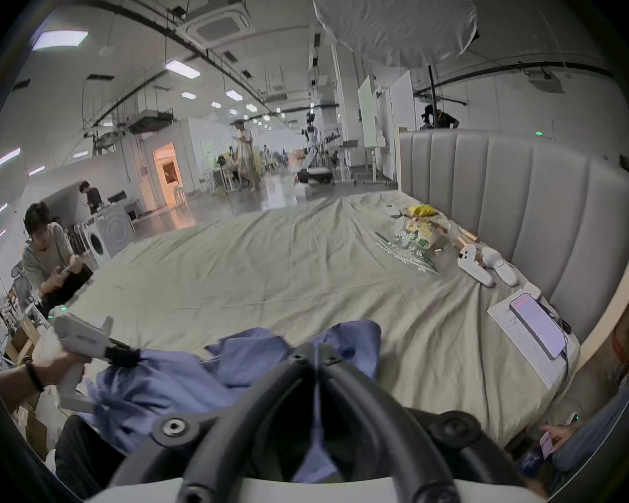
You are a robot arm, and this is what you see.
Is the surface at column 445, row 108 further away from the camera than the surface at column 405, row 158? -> Yes.
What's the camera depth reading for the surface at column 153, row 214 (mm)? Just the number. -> 5318
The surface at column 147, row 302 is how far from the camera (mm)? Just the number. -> 457
